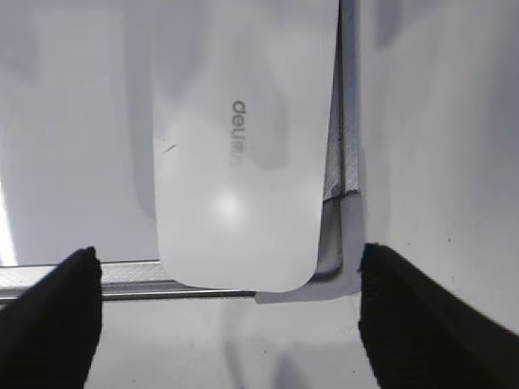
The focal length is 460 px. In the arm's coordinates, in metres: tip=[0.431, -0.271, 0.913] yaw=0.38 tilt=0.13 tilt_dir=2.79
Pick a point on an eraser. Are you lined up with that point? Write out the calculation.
Eraser: at (240, 129)
Going straight down, the gripper lands at: (240, 195)
Error right in the image ≈ 0.000 m
Error up in the image ≈ 0.025 m
Image right, in the arm's axes = (cos(yaw), sin(yaw)) = (cos(0.38), sin(0.38)) = (0.929, 0.371)
Image up, in the arm's axes = (-sin(yaw), cos(yaw)) = (-0.371, 0.929)
Move = error right × image right + error up × image up = 0.000 × (0.929, 0.371) + 0.025 × (-0.371, 0.929) = (-0.009, 0.023) m
Target = tip + move = (0.431, -0.271) + (-0.009, 0.023) = (0.422, -0.248) m
Distance to move = √((-0.009)² + 0.023²) = 0.025 m
Lined up (within 0.02 m)? 0.025 ≥ 0.02, so no
